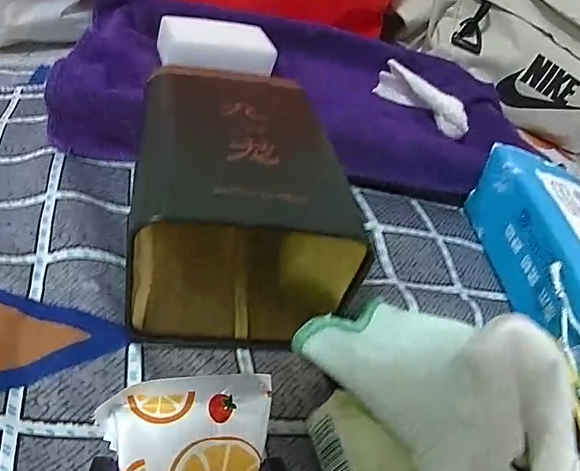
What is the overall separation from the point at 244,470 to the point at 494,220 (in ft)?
0.77

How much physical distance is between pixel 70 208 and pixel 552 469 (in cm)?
22.0

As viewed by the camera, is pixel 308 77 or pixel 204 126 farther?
pixel 308 77

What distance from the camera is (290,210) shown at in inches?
6.09

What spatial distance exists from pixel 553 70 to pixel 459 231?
0.33m

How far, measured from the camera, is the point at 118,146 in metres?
0.24

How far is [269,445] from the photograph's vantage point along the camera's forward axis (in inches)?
6.15

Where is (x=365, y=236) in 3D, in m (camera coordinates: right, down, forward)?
(0.025, 0.000, 0.160)

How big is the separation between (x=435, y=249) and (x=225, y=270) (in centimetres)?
15.7

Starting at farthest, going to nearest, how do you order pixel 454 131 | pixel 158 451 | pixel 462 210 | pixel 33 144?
1. pixel 454 131
2. pixel 462 210
3. pixel 33 144
4. pixel 158 451

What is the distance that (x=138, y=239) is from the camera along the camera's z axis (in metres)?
0.14

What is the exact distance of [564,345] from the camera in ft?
0.68

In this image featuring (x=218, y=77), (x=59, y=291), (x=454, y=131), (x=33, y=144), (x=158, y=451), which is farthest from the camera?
(x=454, y=131)

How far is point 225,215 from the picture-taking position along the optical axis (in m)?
0.14

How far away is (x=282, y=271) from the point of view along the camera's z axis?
160 mm

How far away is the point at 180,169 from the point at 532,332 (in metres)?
0.12

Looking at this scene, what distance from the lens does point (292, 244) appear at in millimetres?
153

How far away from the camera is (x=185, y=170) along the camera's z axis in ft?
0.51

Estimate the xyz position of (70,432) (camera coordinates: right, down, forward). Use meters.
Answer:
(-0.071, 0.063, 0.137)

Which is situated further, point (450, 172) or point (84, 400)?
point (450, 172)

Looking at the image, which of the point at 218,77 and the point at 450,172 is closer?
the point at 218,77

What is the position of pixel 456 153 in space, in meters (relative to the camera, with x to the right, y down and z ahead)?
(0.107, -0.056, 0.297)

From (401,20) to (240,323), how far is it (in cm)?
41.5
